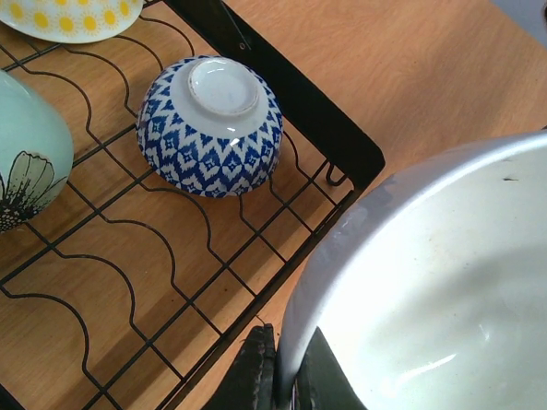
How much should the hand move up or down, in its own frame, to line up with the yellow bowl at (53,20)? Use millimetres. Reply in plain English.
The up/down offset of the yellow bowl at (53,20) from the tool axis, in the end effector's frame, is 89 mm up.
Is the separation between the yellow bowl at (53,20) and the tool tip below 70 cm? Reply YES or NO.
YES.
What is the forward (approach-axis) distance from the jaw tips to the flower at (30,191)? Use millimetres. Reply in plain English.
Measured along the approach axis, the fingertips are short of the flower at (30,191) by 131 mm.
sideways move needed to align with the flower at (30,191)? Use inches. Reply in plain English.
In the left-right direction, the flower at (30,191) is displaced from the claw by 6.2 in left.
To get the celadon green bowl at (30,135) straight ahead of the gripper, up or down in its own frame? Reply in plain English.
For pointing at the celadon green bowl at (30,135), the required vertical shift in the gripper frame is up.
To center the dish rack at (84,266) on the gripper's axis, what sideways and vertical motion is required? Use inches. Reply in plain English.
To center the dish rack at (84,266) on the tool axis, the gripper moves 5.6 in left and 2.7 in down.
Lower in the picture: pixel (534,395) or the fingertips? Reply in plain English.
Pixel (534,395) is lower in the picture.
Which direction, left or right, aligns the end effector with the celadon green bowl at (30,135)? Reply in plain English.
To grasp the celadon green bowl at (30,135), the jaws have to slide left.
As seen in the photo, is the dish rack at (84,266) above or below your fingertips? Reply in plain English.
The dish rack at (84,266) appears above the fingertips in the photo.
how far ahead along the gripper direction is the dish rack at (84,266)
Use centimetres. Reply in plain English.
For the fingertips to be even with the dish rack at (84,266), the arm must advance 13.8 cm.
